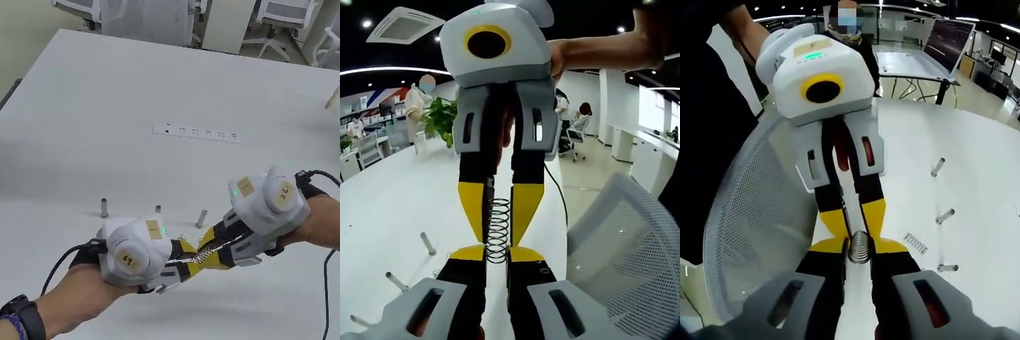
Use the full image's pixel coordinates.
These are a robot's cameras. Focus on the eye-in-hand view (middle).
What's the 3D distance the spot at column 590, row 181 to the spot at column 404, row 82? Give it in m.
6.956 m
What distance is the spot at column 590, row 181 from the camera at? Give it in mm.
2053 mm
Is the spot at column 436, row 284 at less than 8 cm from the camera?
yes
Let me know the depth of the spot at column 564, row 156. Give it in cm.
305.6 cm
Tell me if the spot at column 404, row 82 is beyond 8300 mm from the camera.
no
